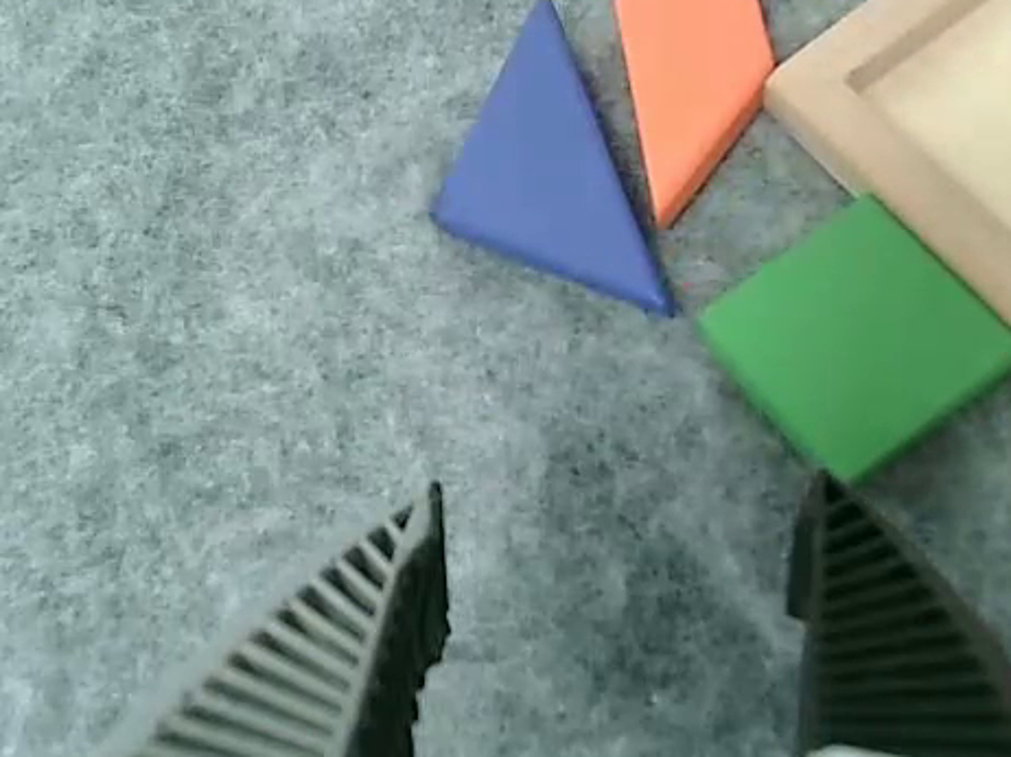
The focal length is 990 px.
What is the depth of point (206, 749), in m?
0.085
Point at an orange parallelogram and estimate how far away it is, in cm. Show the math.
Location: (694, 42)
Edge pixels: (625, 61), (771, 35)
Apparent span = √((771 - 625)² + (61 - 35)²) = 148 px
Real span ≈ 2.6 cm
Distance from the camera = focal length · real span / apparent span = 990 · 2.6 / 148 = 17.4 cm
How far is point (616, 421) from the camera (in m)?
0.166
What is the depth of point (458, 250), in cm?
18.2
